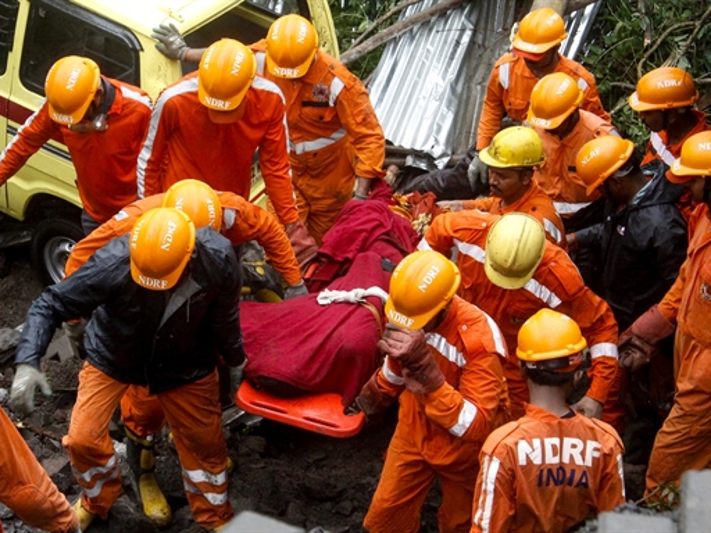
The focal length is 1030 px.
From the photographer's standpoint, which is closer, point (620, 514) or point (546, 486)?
point (620, 514)

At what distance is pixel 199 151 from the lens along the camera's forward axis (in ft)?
19.3

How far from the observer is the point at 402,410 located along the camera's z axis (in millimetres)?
4632

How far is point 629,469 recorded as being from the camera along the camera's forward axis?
5.52 m

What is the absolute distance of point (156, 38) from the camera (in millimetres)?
6095

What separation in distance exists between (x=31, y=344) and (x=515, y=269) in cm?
219

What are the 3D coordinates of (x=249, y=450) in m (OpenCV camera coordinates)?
(-0.60, 1.04, 5.85)

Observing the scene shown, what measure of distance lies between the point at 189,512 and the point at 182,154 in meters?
1.99

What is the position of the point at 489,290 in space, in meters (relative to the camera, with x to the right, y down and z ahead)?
(0.65, 0.12, 5.02)

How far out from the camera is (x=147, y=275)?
173 inches

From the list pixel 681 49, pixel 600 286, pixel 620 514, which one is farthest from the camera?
pixel 681 49

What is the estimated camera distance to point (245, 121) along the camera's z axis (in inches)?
232

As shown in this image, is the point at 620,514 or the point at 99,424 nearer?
the point at 620,514

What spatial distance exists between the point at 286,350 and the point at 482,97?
3.62 metres

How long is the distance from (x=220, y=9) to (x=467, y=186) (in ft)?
6.56

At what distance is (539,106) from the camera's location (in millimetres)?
5914

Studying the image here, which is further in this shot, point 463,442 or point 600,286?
point 600,286

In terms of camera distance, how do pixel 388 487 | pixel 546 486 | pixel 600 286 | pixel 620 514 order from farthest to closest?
1. pixel 600 286
2. pixel 388 487
3. pixel 546 486
4. pixel 620 514

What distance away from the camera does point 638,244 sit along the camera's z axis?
204 inches

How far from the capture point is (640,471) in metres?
5.50

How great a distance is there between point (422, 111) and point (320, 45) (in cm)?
115

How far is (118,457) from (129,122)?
1.89 meters

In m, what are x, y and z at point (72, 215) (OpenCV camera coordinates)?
(-1.88, -0.34, 6.89)
